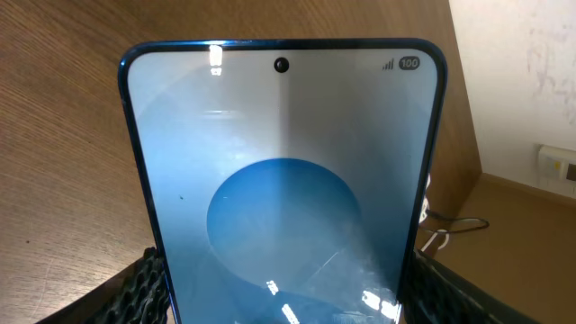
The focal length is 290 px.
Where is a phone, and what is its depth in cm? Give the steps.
Location: (283, 127)
Endpoints: (141, 183), (426, 180)
Size in the image = √((426 - 141)² + (183 - 180)²) = 285 px
Actual size ≈ 7.7 cm
Depth = focal length × actual size / size in the image = 290 × 7.7 / 285 = 7.8 cm
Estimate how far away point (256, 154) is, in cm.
7.8
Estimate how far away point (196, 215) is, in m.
0.083
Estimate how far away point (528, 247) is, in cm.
76.4
